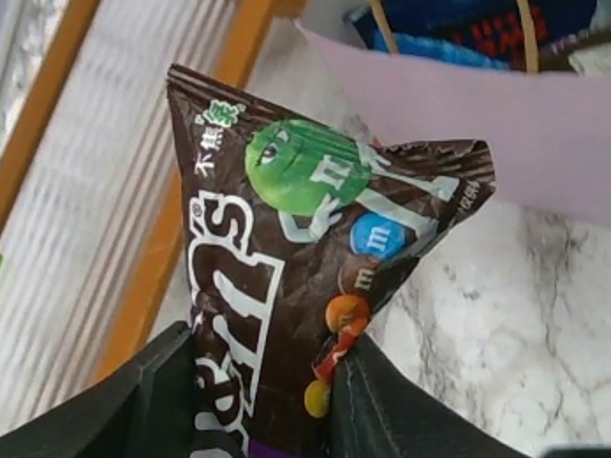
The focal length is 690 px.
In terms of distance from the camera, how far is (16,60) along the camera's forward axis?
26.46 inches

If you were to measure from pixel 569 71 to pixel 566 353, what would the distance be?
212 millimetres

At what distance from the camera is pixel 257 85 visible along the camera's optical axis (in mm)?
562

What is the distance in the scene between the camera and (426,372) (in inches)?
17.67

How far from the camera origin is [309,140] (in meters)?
0.12

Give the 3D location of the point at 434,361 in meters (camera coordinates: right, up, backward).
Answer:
(0.084, -0.087, -0.449)

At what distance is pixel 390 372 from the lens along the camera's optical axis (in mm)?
109

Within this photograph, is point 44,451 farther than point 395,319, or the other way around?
point 395,319

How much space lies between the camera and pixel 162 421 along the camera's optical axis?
0.10 m

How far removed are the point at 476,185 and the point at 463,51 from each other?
0.817 ft

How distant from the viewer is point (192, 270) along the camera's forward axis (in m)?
0.13

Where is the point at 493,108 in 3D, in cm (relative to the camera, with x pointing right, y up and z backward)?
(8.2, 5.2, -30.4)

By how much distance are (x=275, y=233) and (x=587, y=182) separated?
0.29 metres

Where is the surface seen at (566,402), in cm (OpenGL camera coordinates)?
(15.7, -10.5, -41.5)

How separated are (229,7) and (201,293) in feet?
1.64

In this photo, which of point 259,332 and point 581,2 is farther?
point 581,2

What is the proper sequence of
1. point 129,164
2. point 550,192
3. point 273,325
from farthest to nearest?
point 129,164, point 550,192, point 273,325

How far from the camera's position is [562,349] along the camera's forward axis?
16.70 inches

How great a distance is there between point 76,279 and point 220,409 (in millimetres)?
481

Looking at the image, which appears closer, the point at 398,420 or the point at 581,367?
the point at 398,420

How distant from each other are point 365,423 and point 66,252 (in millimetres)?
540

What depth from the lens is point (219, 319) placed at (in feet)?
0.40

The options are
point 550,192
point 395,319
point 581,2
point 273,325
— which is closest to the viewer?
point 273,325
